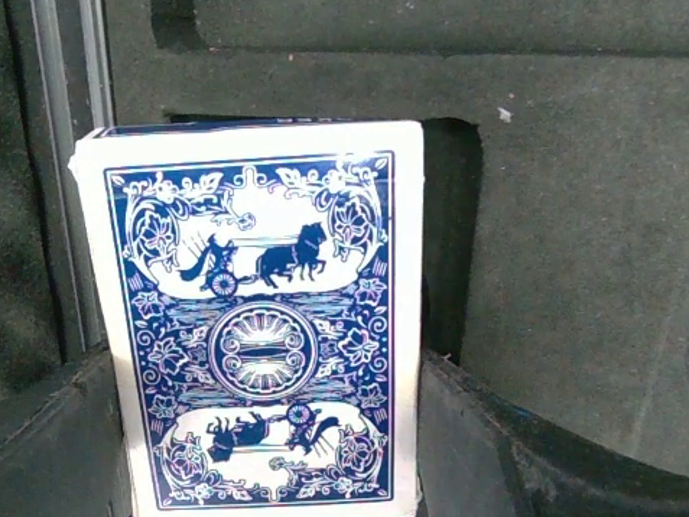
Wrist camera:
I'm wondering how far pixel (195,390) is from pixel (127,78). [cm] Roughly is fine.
7 centimetres
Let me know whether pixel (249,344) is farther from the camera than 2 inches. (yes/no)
yes
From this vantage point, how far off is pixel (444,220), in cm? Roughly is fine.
14 centimetres
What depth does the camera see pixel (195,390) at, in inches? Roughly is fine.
5 inches
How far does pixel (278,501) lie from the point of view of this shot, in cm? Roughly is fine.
13 centimetres
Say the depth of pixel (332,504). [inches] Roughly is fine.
5 inches
